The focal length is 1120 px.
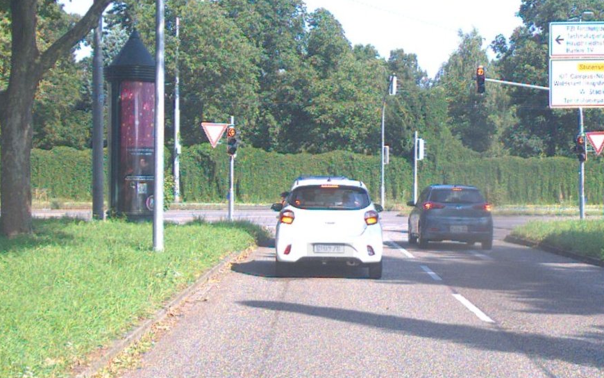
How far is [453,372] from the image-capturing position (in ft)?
29.3

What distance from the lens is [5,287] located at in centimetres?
1247

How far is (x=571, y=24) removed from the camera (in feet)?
105

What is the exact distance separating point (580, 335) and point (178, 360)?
13.7 ft

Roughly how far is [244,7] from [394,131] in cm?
1487

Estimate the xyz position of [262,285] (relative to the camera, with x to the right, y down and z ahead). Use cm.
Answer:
(-58, 135, 1650)

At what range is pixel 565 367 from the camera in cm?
922

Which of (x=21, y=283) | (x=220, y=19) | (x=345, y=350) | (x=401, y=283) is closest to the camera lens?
(x=345, y=350)

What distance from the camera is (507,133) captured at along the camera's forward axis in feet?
250

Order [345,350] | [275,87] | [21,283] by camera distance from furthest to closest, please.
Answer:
[275,87] > [21,283] > [345,350]

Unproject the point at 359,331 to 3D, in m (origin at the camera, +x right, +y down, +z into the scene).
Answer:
(0.59, 1.38, 11.38)

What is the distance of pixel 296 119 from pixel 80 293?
213 ft

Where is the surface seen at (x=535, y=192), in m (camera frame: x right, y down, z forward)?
(14.96, 0.18, 70.98)

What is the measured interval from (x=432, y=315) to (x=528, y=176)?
2343 inches

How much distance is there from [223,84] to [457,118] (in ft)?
62.6

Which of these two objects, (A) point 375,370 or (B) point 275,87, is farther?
(B) point 275,87

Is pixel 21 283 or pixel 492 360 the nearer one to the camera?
pixel 492 360

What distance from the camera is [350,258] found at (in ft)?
56.2

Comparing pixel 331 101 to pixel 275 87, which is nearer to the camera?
pixel 331 101

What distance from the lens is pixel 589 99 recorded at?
32008 mm

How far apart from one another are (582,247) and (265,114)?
172ft

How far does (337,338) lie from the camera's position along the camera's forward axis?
35.2 ft

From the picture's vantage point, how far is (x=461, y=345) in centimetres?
1032
